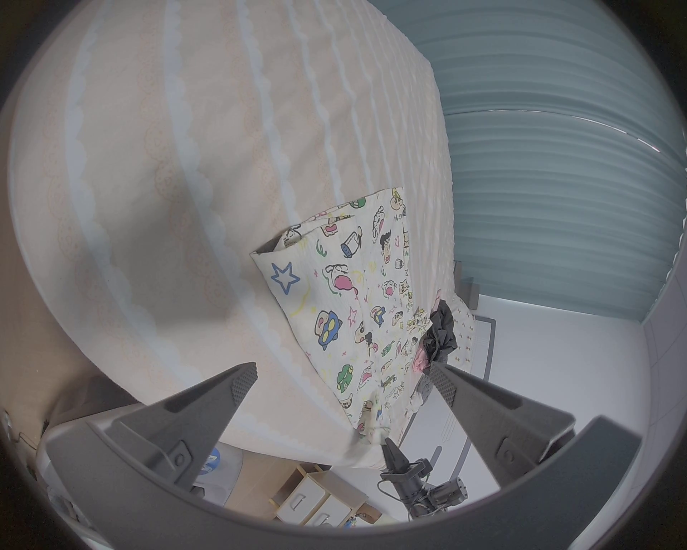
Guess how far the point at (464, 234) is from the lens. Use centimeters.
Roughly 141.2 cm.
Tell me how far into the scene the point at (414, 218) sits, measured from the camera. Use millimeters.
Roughly 460 mm.
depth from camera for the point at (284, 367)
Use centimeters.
Roughly 18.7 cm.
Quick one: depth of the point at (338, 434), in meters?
Roughly 0.308 m.
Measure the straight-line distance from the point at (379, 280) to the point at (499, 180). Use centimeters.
Roughly 139.0 cm.
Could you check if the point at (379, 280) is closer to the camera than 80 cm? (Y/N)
Y.
